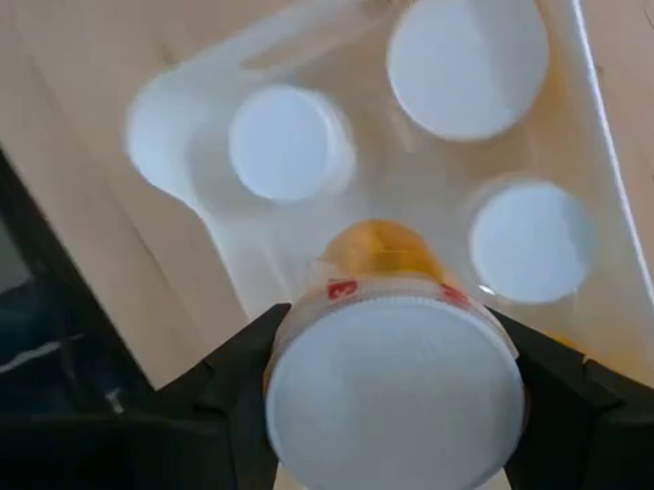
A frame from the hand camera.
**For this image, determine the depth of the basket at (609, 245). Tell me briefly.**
It's roughly 18.4cm from the lens.

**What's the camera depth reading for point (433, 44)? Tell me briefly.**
About 12.5cm from the camera.

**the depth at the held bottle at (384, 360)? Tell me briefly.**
Somewhere near 6.9cm.

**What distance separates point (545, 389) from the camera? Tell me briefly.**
Its depth is about 6.9cm.

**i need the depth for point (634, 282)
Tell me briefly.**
The camera is 18.5cm from point (634, 282).

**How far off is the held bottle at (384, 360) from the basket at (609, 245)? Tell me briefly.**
Straight line: 16.2cm.

